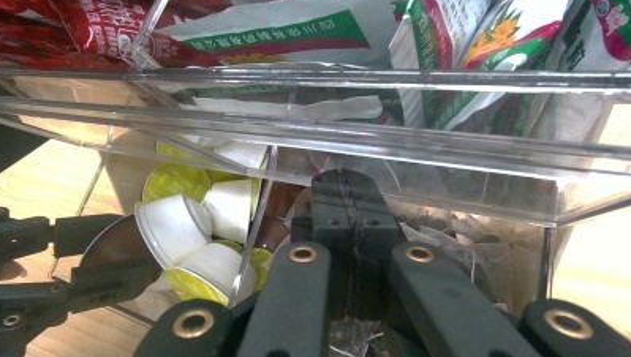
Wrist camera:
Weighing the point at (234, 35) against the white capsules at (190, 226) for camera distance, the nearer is the point at (234, 35).
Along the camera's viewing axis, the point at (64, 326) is 10.7 inches out.
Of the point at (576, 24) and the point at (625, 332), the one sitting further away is the point at (625, 332).
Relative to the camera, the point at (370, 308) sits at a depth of 3.2 inches.
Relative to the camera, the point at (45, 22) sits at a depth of 4.4 inches.
